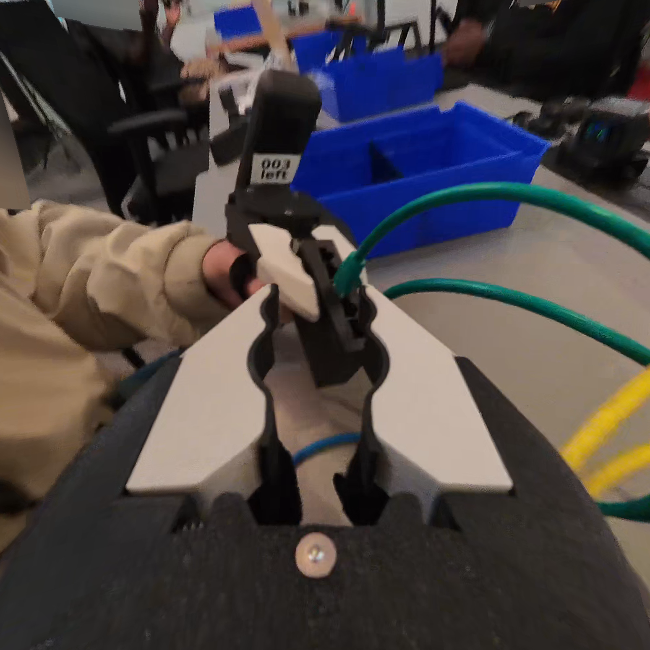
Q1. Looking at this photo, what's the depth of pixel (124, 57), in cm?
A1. 153.2

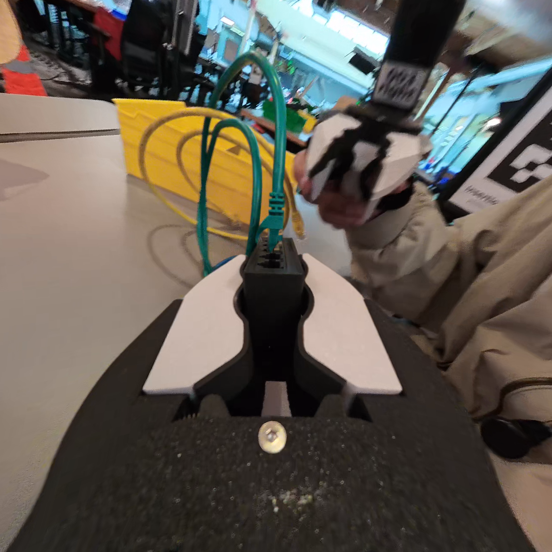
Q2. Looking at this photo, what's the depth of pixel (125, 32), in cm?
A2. 196.4

